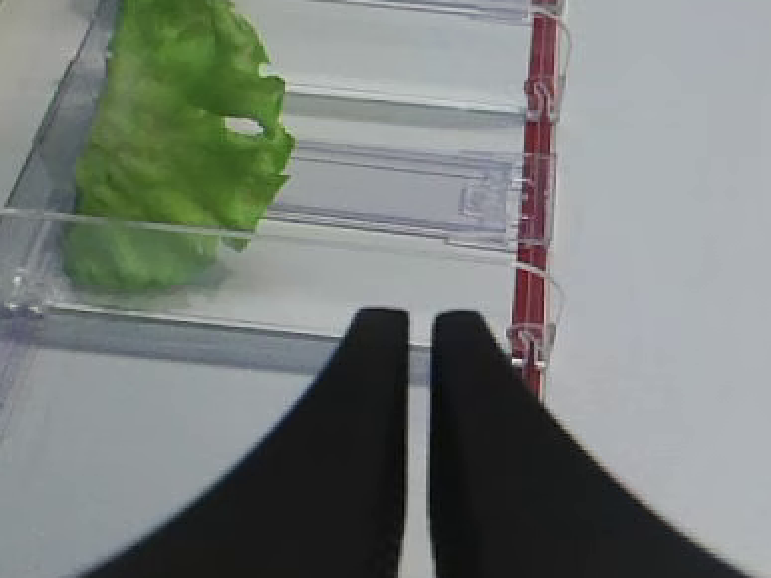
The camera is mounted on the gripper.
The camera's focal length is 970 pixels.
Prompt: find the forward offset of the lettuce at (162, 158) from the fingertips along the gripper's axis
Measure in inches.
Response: The gripper's remaining advance to be level with the lettuce at (162, 158) is 7.0 inches.

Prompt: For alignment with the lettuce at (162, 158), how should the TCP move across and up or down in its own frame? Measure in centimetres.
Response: Aligning the claw with the lettuce at (162, 158) in the gripper's frame takes 8.2 centimetres left and 4.3 centimetres down.

